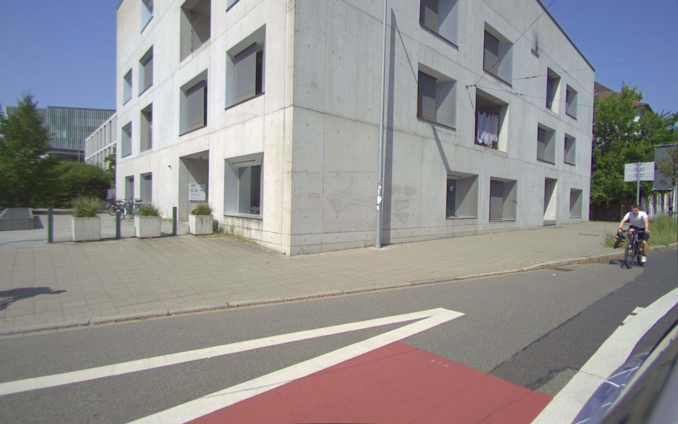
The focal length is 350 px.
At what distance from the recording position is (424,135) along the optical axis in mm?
13033

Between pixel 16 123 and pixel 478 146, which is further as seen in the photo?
pixel 16 123

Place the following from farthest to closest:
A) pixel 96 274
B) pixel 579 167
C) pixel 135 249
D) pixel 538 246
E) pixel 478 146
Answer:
1. pixel 579 167
2. pixel 478 146
3. pixel 538 246
4. pixel 135 249
5. pixel 96 274

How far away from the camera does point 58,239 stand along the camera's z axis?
9855 mm

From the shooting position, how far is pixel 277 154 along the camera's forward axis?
9734 millimetres

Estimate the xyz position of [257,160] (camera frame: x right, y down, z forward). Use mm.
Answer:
(-2480, -1451, 11230)

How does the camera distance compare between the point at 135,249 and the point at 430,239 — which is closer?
the point at 135,249

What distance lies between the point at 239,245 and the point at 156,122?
12.2 meters

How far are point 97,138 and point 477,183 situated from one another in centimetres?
6831

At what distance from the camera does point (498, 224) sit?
17.4m

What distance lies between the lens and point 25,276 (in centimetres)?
629

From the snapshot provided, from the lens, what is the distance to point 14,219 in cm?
1250

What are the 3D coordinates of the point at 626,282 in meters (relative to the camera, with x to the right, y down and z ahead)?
(6.15, 1.51, 7.38)

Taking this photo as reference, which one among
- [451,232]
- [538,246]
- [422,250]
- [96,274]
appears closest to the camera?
[96,274]

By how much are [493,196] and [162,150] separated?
55.2 ft

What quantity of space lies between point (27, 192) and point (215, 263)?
887 inches

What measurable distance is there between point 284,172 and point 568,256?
28.8ft

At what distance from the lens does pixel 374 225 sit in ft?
37.2

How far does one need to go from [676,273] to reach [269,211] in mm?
10319

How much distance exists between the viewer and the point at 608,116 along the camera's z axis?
30.8m

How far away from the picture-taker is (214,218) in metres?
12.9

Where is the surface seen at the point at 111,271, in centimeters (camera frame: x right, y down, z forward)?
(-429, 118, 674)

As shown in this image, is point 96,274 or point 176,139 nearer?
point 96,274
